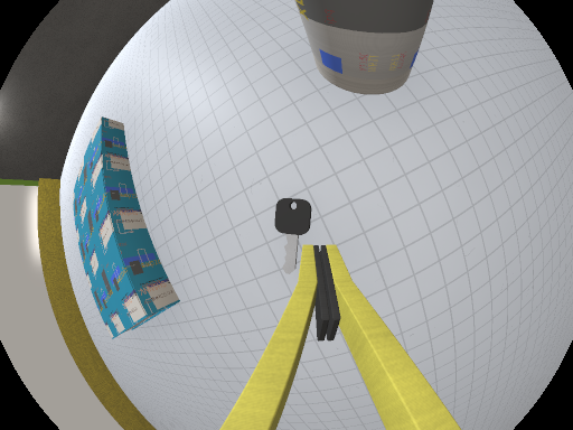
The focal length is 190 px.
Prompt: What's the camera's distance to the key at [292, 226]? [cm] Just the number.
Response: 10.0

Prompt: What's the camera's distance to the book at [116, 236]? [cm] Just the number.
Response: 11.0

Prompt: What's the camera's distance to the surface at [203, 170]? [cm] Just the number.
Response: 12.1

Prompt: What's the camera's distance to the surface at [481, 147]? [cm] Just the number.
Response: 6.8

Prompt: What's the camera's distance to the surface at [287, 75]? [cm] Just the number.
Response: 10.3

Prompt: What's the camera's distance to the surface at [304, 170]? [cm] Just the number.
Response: 10.1

